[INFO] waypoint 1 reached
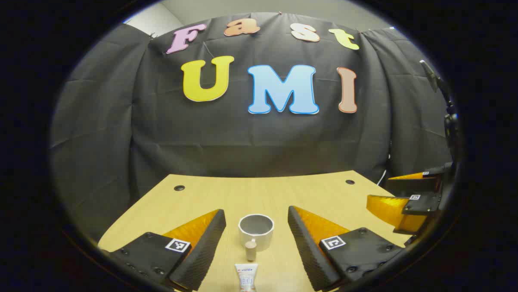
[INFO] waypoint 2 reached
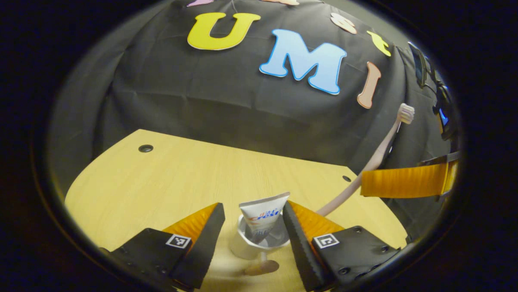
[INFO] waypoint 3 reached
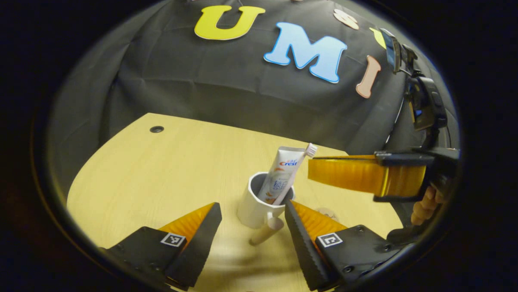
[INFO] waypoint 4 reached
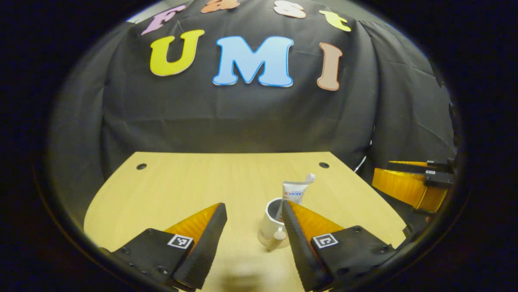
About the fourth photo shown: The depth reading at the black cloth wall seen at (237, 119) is 67.2 cm.
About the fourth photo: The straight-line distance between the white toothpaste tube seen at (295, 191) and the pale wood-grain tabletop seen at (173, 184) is 45.9 cm.
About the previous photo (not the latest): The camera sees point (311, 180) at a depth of 45.8 cm.
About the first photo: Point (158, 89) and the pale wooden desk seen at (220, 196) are 86.1 cm apart.
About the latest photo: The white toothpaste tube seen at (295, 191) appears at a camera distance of 21.7 cm.
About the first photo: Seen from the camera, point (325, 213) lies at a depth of 43.2 cm.
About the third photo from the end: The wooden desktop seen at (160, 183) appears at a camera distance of 28.4 cm.
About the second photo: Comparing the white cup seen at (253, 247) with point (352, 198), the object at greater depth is point (352, 198).
